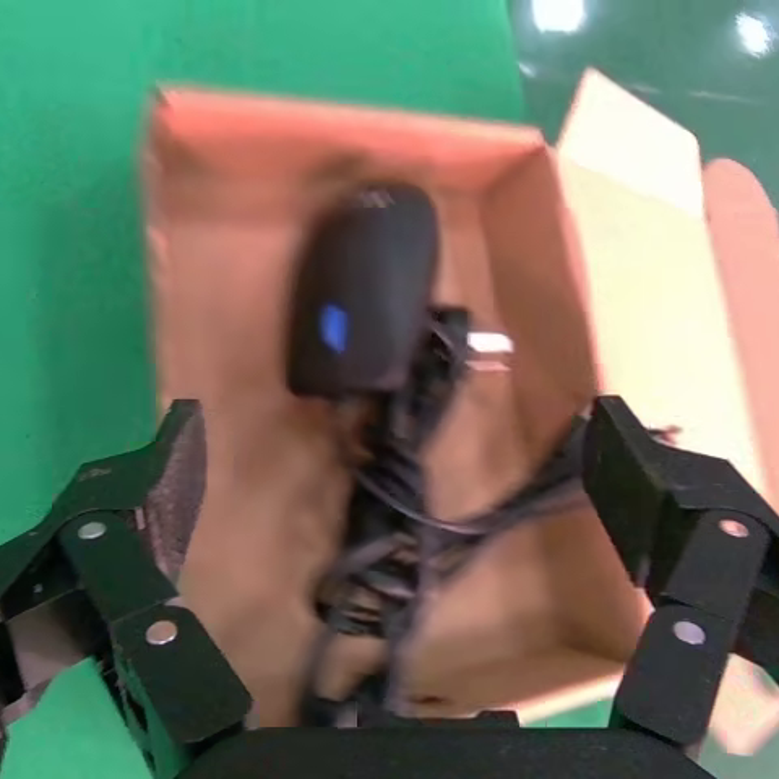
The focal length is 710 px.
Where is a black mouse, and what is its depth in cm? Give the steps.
Pixel: (367, 263)
Endpoints: (347, 395), (379, 184)
Span in the image = √((379 − 347)² + (395 − 184)²) = 213 px
Physical span ≈ 8.3 cm
Distance = focal length × physical span ÷ span in the image = 710 × 8.3 ÷ 213 = 27.7 cm
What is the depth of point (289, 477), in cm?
29.0
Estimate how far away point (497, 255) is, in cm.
34.9
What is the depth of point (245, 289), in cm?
30.0
